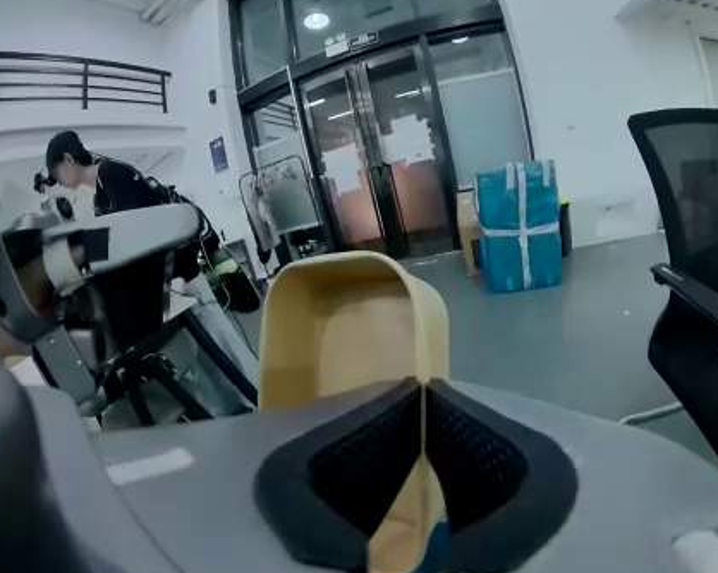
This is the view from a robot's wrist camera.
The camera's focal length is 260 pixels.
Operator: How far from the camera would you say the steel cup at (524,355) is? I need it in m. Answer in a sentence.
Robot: I can't find the steel cup in this picture.
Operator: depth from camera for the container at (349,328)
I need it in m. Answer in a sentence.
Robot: It's 0.16 meters away.
